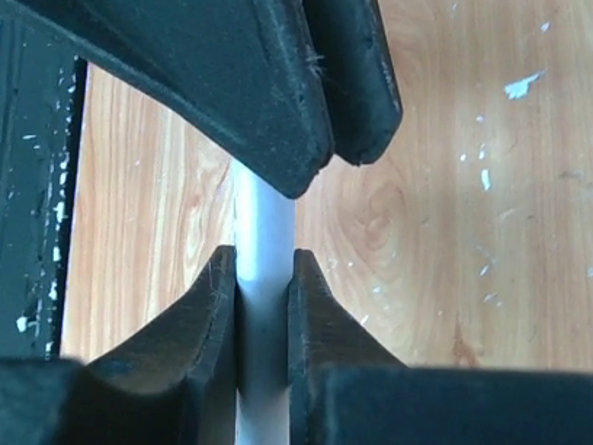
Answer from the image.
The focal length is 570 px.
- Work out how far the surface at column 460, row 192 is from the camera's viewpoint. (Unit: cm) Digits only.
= 24.2
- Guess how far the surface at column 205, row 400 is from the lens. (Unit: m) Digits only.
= 0.075
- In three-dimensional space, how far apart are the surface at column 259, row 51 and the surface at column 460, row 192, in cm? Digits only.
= 17.4
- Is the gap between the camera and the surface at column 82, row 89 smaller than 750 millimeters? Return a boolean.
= true
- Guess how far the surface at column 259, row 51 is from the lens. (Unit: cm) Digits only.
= 8.6
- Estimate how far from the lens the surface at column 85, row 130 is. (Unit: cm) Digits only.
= 30.8
